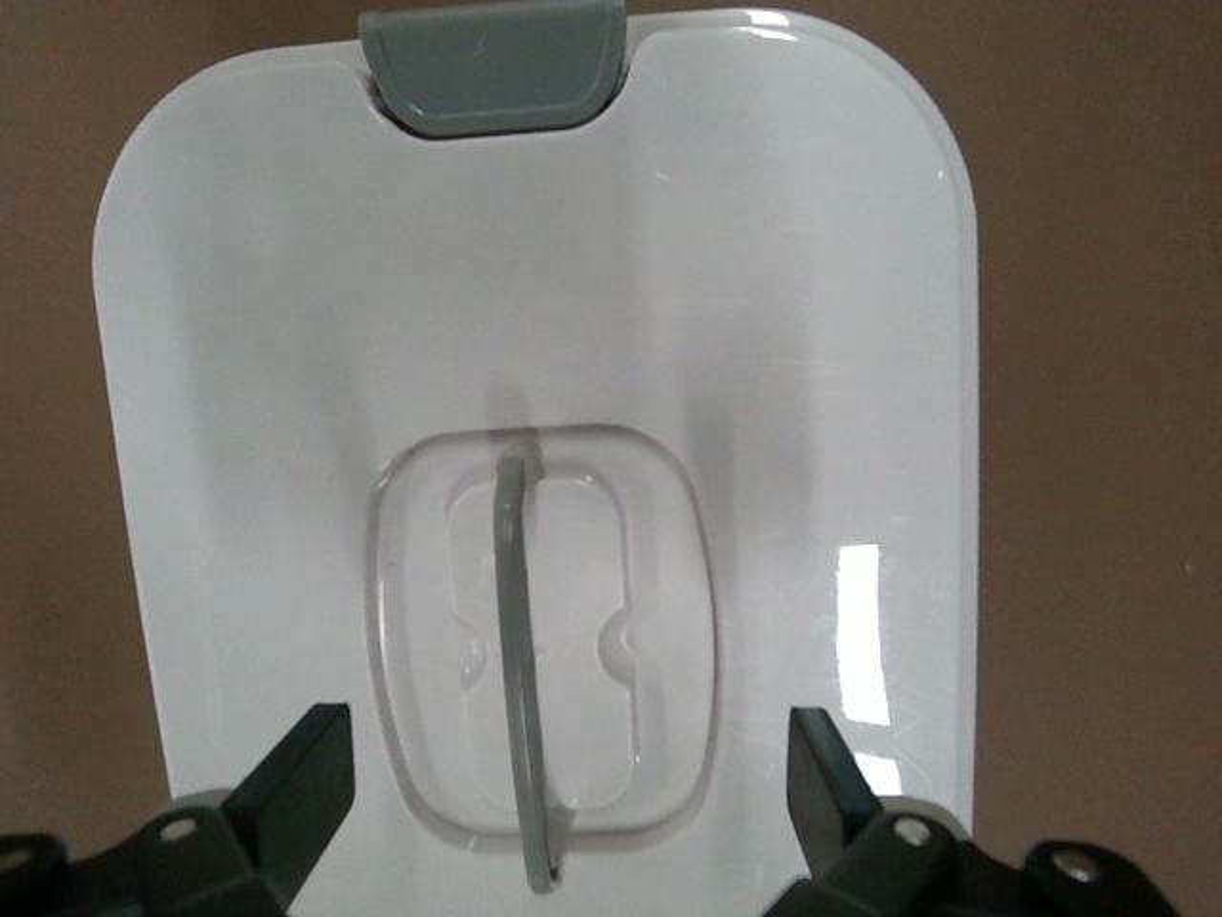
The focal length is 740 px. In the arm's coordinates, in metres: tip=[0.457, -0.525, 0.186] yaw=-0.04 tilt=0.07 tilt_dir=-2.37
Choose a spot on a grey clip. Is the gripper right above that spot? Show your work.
Grey clip: pixel (527, 65)
Going straight down, the gripper lands at: (585, 676)
Gap right in the image: about -0.008 m
Gap up in the image: about 0.152 m
Image right, in the arm's axes = (cos(yaw), sin(yaw)) = (cos(-0.04), sin(-0.04)) = (0.999, -0.040)
Image up, in the arm's axes = (-sin(yaw), cos(yaw)) = (0.040, 0.999)
Move = gap right * image right + gap up * image up = -0.008 * (0.999, -0.040) + 0.152 * (0.040, 0.999) = (-0.002, 0.152) m
Goal = tip + move = (0.457, -0.525) + (-0.002, 0.152) = (0.455, -0.373) m
Distance to move = sqrt((-0.002)^2 + 0.152^2) = 0.152 m
Lined up (within 0.02 m)? 0.152 >= 0.02, so no
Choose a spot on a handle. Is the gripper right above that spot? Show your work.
Handle: pixel (520, 467)
Going straight down, the gripper lands at: (585, 676)
Gap right in the image: about -0.014 m
Gap up in the image: about 0.057 m
Image right, in the arm's axes = (cos(yaw), sin(yaw)) = (cos(-0.04), sin(-0.04)) = (0.999, -0.040)
Image up, in the arm's axes = (-sin(yaw), cos(yaw)) = (0.040, 0.999)
Move = gap right * image right + gap up * image up = -0.014 * (0.999, -0.040) + 0.057 * (0.040, 0.999) = (-0.012, 0.058) m
Goal = tip + move = (0.457, -0.525) + (-0.012, 0.058) = (0.445, -0.467) m
Distance to move = sqrt((-0.012)^2 + 0.058^2) = 0.059 m
Lined up (within 0.02 m)? 0.059 >= 0.02, so no
